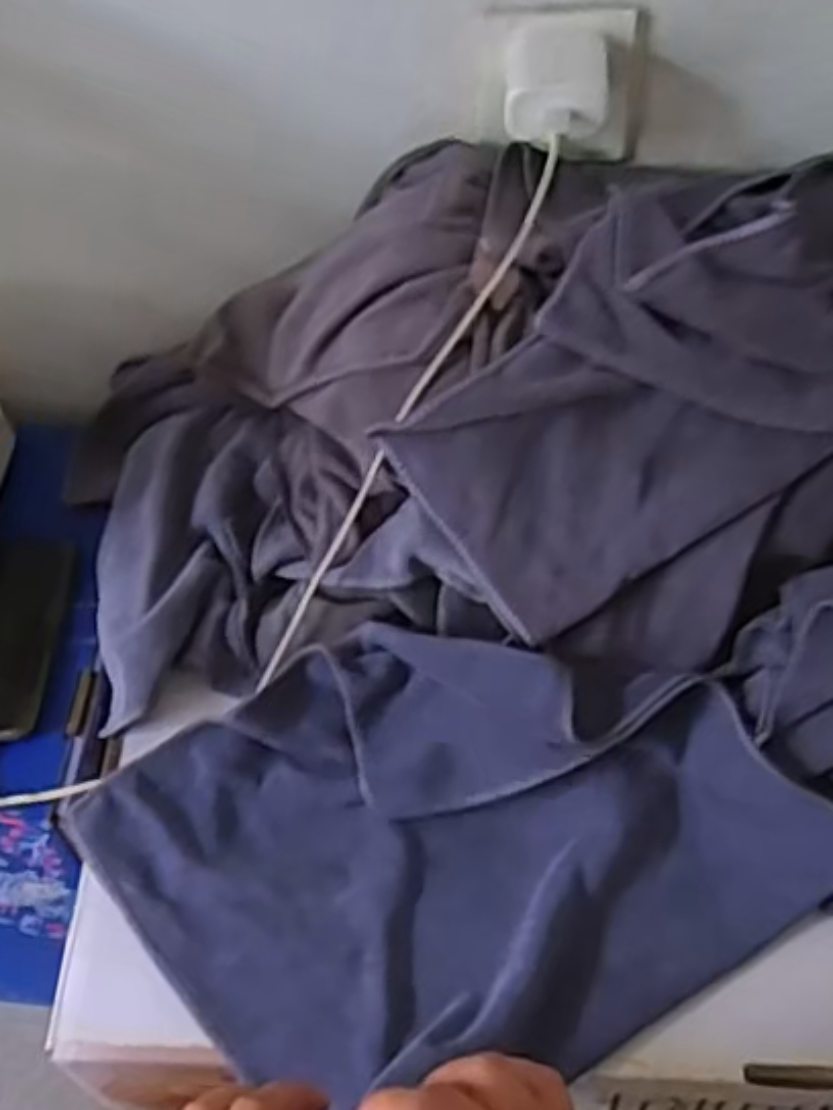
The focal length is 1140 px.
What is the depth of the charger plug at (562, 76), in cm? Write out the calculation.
Edges: (549, 22), (549, 143)
Actual size ≈ 6.4 cm
Apparent size = 143 - 22 = 121 px
Depth = focal length · actual size / apparent size = 1140 · 6.4 / 121 = 60.3 cm
